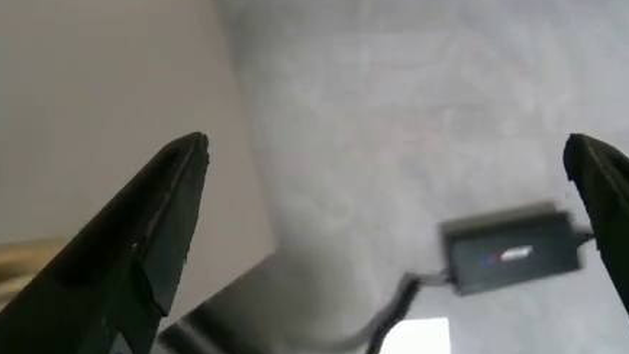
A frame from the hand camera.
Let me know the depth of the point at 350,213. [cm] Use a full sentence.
The range from the camera to the point at 350,213 is 76.3 centimetres.
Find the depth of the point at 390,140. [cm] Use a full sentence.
The point at 390,140 sits 76.3 centimetres from the camera.
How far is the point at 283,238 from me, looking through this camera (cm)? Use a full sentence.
From where the picture was taken, the point at 283,238 is about 76.8 centimetres away.
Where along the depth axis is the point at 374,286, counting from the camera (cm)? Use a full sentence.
From the viewpoint of this photo, the point at 374,286 is 75.5 centimetres away.
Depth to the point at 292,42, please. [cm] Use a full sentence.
From the viewpoint of this photo, the point at 292,42 is 73.8 centimetres away.
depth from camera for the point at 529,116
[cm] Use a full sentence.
Along the camera's viewing axis, the point at 529,116 is 75.0 centimetres out.
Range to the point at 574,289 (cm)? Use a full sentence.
The camera depth at the point at 574,289 is 72.0 centimetres.
